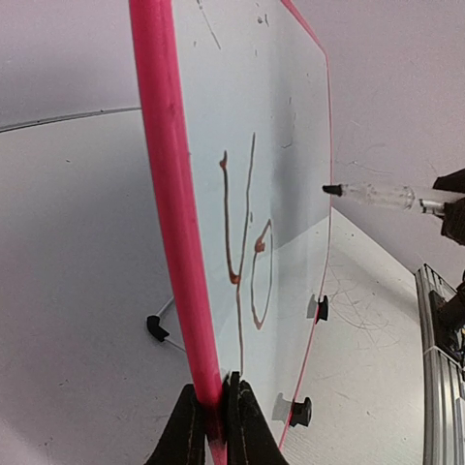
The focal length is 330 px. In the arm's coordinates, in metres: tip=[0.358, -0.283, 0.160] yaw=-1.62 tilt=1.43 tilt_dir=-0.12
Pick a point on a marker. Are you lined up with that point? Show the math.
Marker: at (383, 197)
Going straight down, the gripper lands at: (220, 393)
Gap right in the picture ≈ 0.037 m
Gap up in the picture ≈ 0.053 m
Picture right, in the arm's axes = (cos(yaw), sin(yaw)) = (cos(-1.62), sin(-1.62)) = (-0.049, -0.999)
Picture up, in the arm's axes = (-sin(yaw), cos(yaw)) = (0.999, -0.049)
Move = gap right × picture right + gap up × picture up = 0.037 × (-0.049, -0.999) + 0.053 × (0.999, -0.049) = (0.051, -0.040) m
Target = tip + move = (0.358, -0.283) + (0.051, -0.040) = (0.409, -0.323) m
Length of the move = √(0.051² + (-0.040)²) = 0.065 m
Lined up (within 0.02 m)? 0.065 ≥ 0.02, so no
